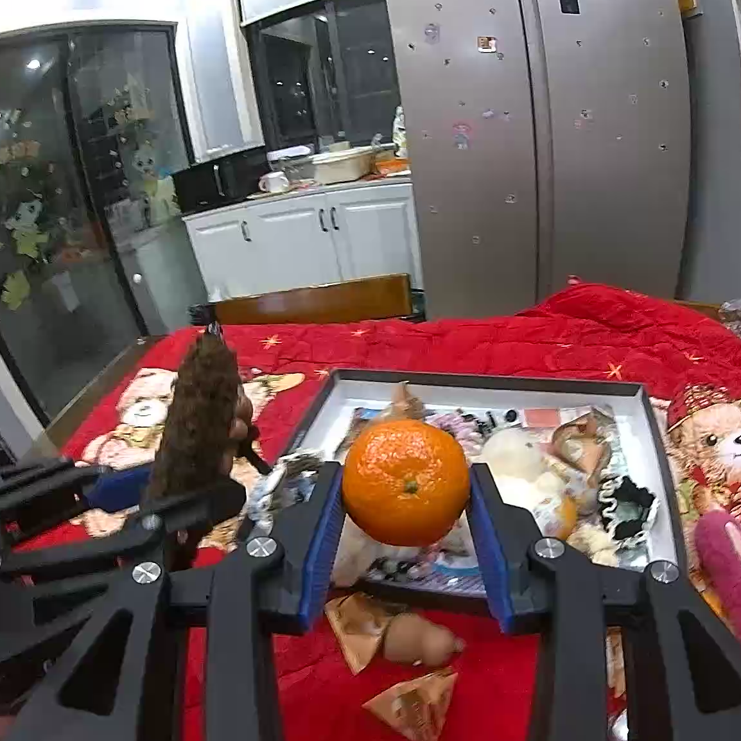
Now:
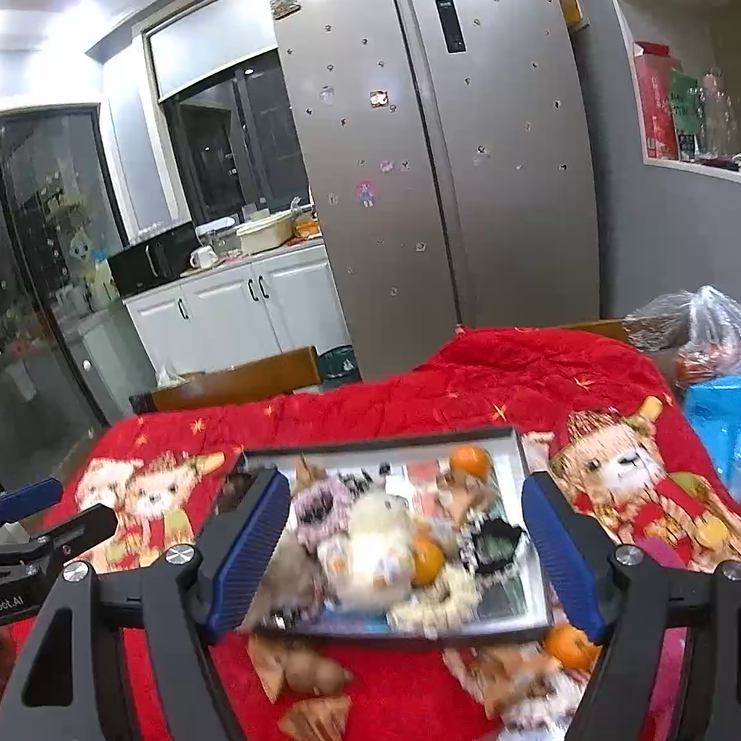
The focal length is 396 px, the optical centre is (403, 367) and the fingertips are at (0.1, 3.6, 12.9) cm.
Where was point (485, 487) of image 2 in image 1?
[611, 444]
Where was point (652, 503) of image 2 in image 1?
out of view
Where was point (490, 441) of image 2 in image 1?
[614, 397]
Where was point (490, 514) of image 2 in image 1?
[615, 473]
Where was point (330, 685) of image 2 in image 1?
[438, 656]
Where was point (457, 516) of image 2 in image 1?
[589, 469]
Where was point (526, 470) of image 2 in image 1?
[655, 433]
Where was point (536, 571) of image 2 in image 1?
[662, 539]
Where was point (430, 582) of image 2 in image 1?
[564, 538]
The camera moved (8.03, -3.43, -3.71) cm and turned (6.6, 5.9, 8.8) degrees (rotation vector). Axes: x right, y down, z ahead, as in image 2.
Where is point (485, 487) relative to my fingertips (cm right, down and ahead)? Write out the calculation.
In image 1: (611, 444)
Lens distortion: too large to triangulate
Depth ~ 33.3 cm
Right of the camera ~ 7.2 cm
Down from the camera ~ 10.7 cm
From the fingertips = (right, down, depth) - fingertips = (7.2, 10.7, 33.3) - (0.1, 3.6, 12.9) = (7.1, 7.1, 20.4) cm
Is that point where the fingertips would close? no
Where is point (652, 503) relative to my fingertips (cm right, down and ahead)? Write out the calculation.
In image 1: out of view, so can't triangulate
Depth ~ 27.3 cm
Right of the camera ~ 21.1 cm
Down from the camera ~ 11.6 cm
From the fingertips = (right, down, depth) - fingertips = (21.1, 11.6, 27.3) - (0.1, 3.6, 12.9) = (21.0, 8.0, 14.4) cm
Is that point where the fingertips would close? no
